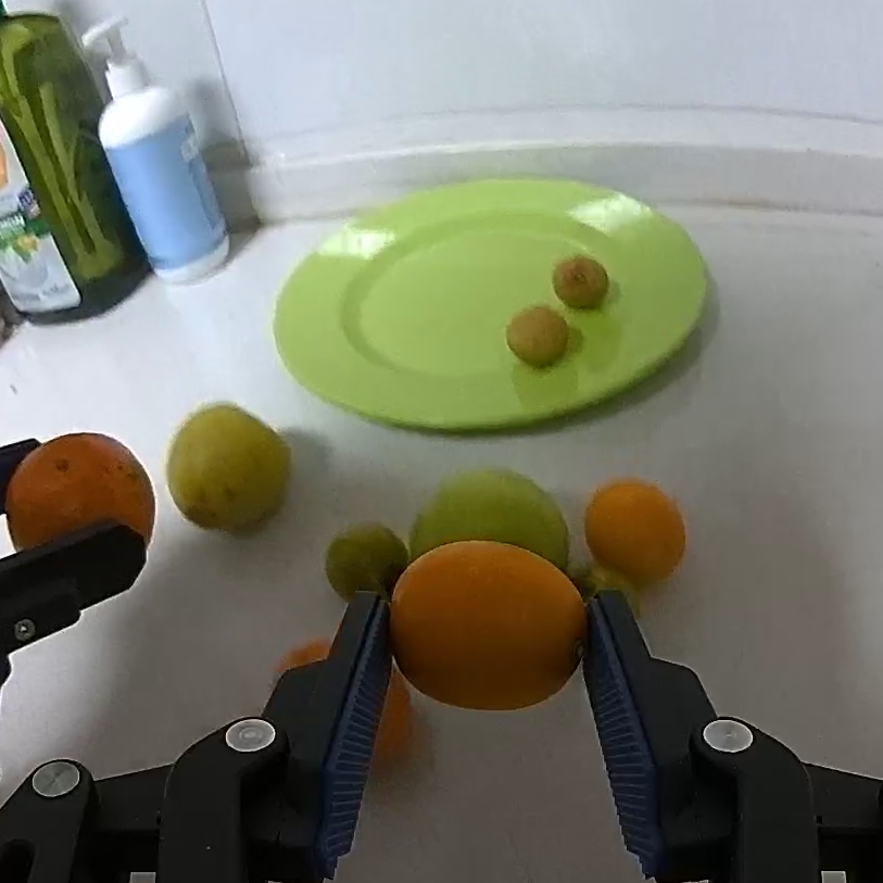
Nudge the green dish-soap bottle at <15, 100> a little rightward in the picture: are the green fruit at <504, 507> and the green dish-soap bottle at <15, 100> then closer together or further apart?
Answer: closer together
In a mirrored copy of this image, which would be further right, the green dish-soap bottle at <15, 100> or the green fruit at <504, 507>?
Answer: the green dish-soap bottle
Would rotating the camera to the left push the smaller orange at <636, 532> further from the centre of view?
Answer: yes
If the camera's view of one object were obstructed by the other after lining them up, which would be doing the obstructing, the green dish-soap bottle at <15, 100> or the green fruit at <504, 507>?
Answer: the green fruit
